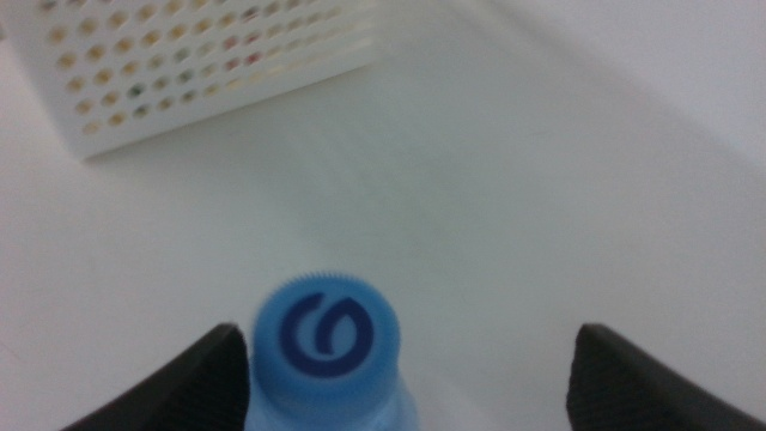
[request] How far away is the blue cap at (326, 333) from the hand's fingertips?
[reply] Around 0.8 in, I'd say.
